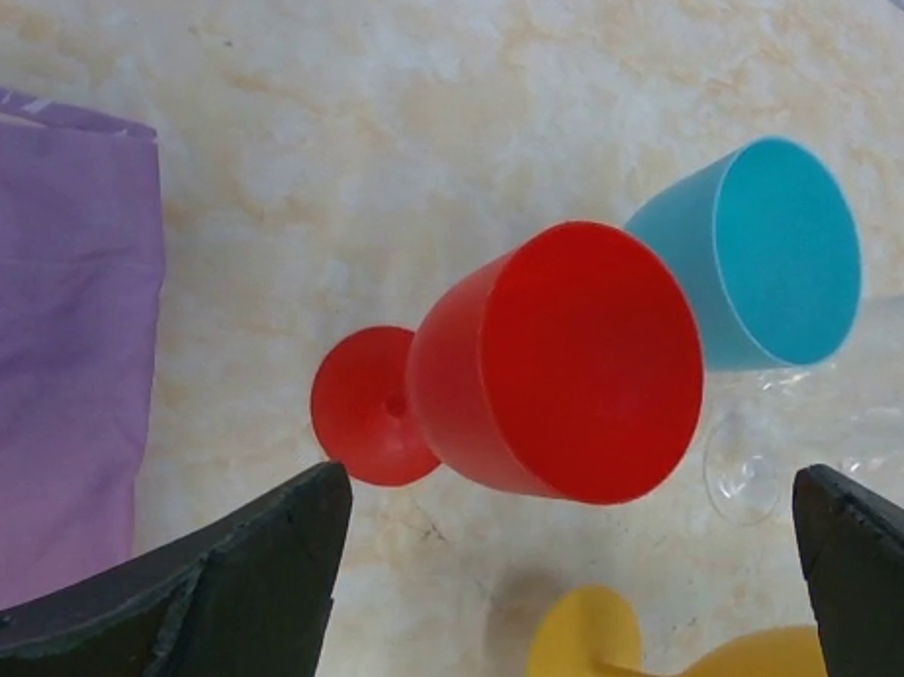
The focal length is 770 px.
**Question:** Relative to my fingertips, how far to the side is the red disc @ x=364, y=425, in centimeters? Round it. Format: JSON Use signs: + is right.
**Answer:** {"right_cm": -9}

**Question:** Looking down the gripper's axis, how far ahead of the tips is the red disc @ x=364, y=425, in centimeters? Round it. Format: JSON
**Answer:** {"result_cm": 13}

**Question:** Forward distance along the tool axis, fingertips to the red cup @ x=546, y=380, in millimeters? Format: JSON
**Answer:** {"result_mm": 102}

